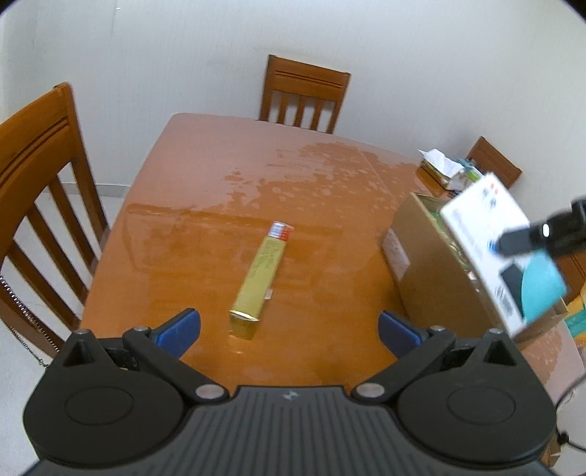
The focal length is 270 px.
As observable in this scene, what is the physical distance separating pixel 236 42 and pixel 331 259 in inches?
41.99

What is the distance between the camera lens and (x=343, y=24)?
881mm

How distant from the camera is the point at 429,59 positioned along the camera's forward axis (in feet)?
3.294

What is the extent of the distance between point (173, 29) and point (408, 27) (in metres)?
1.060

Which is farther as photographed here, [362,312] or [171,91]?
[171,91]

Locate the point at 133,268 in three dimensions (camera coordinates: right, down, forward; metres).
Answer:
(-0.175, 0.024, 0.269)

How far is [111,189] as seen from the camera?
1327 millimetres

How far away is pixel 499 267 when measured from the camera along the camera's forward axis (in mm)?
149

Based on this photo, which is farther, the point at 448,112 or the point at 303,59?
the point at 448,112

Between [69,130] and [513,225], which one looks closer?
[513,225]

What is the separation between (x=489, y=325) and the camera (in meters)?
0.197

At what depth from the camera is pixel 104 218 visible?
1.767 feet

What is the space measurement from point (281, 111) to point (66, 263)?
101.9 centimetres

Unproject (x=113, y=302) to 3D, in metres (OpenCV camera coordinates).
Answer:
(-0.181, 0.056, 0.234)

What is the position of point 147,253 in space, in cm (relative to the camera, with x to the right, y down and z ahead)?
(-16.8, 0.7, 28.8)

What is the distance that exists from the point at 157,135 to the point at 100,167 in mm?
408

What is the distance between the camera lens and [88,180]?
45.4cm

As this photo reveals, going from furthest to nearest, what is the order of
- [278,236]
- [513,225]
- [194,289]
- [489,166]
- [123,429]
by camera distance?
[489,166]
[278,236]
[194,289]
[513,225]
[123,429]

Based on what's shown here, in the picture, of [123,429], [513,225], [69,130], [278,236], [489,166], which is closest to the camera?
[123,429]

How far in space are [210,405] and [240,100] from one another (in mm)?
1273

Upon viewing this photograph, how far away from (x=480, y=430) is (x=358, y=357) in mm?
244

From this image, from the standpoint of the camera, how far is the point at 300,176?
49.6cm

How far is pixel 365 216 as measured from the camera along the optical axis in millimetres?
459
